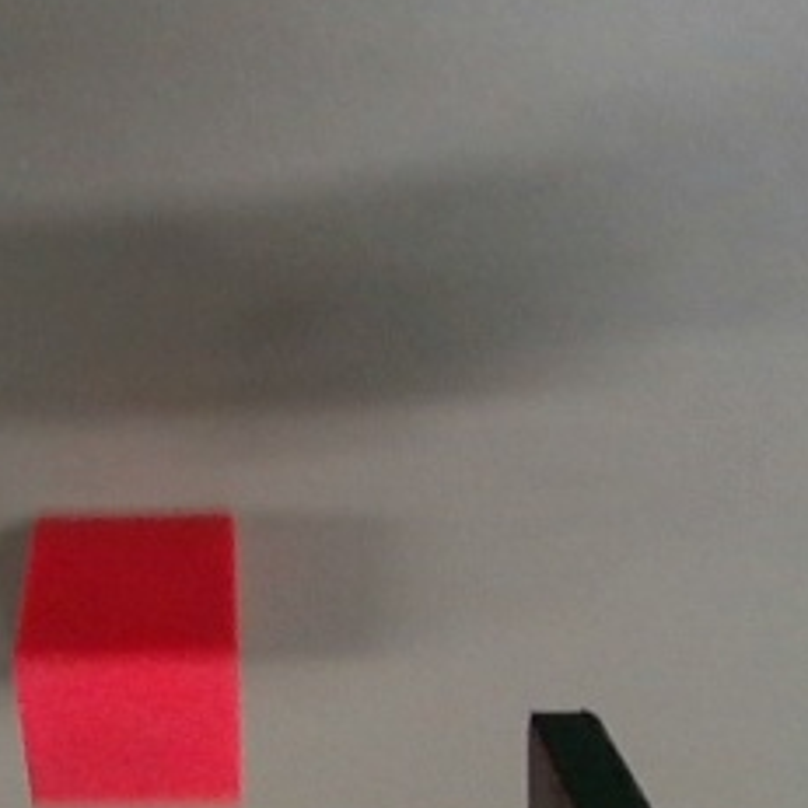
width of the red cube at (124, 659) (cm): 3.5
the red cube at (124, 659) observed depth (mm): 212
